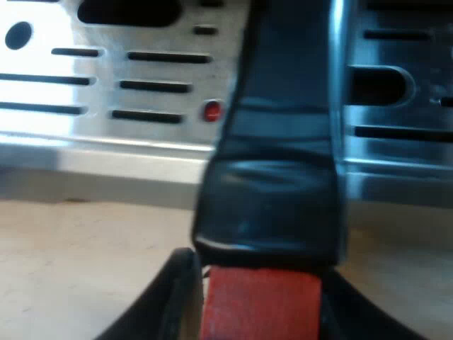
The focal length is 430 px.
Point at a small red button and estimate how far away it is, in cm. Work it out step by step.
Location: (211, 110)
Edge pixels: (212, 100), (212, 122)
Apparent size = 122 - 100 = 22 px
Real size ~ 1.1 cm
Depth = focal length * real size / apparent size = 430 * 1.1 / 22 = 21.5 cm
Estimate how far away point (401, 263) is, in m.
0.218
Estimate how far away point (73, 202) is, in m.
0.256
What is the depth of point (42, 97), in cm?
21.4
